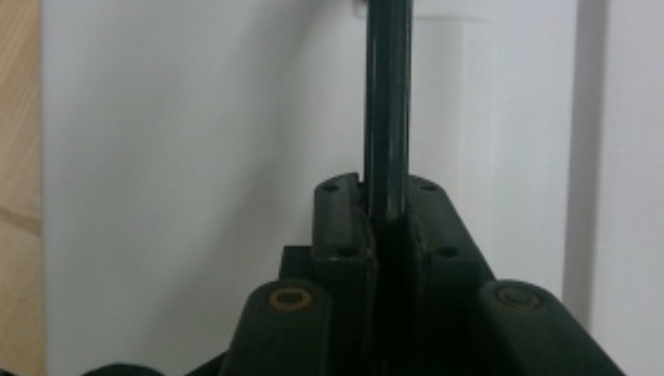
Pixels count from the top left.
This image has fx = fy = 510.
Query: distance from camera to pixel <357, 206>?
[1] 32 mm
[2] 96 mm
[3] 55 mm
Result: [2]
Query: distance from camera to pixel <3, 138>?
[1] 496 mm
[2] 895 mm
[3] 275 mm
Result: [3]
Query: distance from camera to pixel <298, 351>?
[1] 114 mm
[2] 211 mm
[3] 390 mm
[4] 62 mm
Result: [4]
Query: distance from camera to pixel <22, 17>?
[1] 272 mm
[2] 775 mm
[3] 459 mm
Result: [1]
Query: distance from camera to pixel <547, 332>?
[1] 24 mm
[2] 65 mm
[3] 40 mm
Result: [2]
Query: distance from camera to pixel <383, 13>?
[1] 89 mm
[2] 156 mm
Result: [1]
